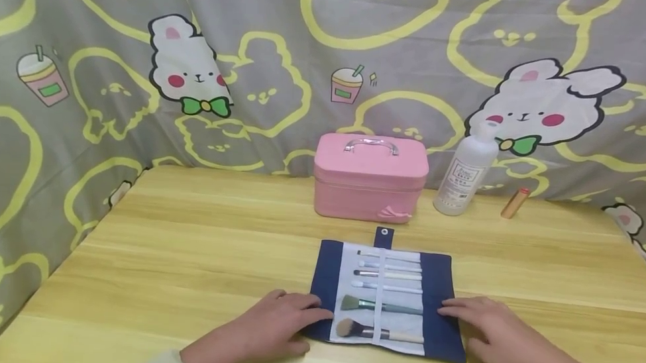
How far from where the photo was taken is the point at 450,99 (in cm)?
54.3

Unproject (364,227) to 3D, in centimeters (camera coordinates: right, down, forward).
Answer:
(7.9, 9.6, 57.8)

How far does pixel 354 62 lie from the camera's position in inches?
20.00

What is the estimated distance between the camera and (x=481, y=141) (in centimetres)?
51.9

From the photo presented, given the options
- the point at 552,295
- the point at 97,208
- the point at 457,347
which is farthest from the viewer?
the point at 97,208

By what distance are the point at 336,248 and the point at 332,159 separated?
0.575 feet

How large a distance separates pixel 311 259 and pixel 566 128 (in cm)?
50.0

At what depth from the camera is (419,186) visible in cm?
52.9

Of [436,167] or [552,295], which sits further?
[436,167]

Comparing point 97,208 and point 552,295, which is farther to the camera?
point 97,208

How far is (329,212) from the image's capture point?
0.596 m

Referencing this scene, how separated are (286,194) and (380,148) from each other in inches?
8.74

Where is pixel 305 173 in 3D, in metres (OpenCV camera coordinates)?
(-0.040, -0.019, 0.688)

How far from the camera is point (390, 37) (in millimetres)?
479

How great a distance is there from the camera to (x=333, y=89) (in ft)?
1.815

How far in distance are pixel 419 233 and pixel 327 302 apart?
23.7 centimetres

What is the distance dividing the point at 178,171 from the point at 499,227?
2.292 ft

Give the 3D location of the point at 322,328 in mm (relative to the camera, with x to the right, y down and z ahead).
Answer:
(-1, 233, 426)

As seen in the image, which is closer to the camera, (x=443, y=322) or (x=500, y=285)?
(x=443, y=322)

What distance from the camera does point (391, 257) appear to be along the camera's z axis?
527mm

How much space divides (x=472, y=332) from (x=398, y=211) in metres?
0.239

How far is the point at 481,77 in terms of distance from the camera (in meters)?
0.515

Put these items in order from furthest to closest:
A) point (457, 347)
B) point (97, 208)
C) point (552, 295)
1. point (97, 208)
2. point (552, 295)
3. point (457, 347)
